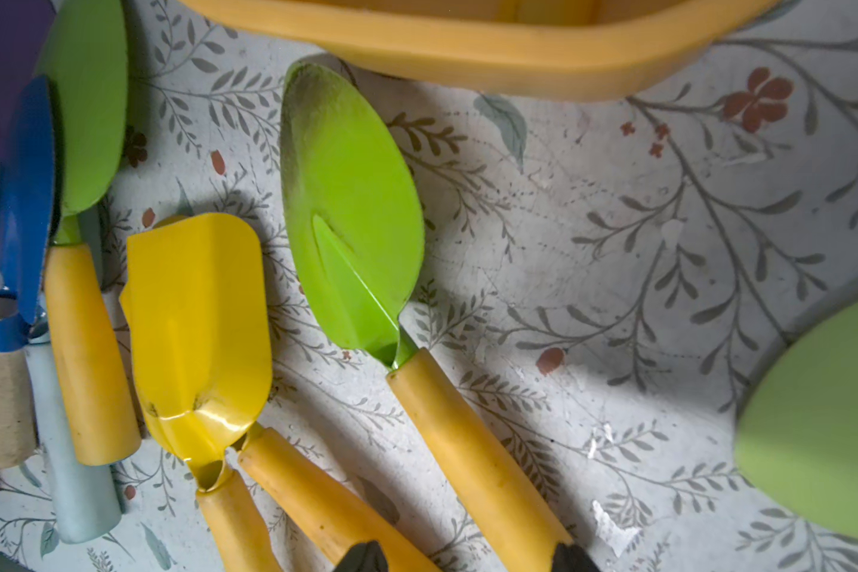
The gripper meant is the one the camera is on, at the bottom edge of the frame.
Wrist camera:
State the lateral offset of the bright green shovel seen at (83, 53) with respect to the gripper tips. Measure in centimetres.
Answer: left 15.8 centimetres
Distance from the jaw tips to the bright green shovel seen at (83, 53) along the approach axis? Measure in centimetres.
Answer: 12.9 centimetres
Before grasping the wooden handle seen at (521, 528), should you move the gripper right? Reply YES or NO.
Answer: YES
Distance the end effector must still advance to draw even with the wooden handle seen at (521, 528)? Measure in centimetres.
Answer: 3.3 centimetres
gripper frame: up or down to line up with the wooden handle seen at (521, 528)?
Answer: down
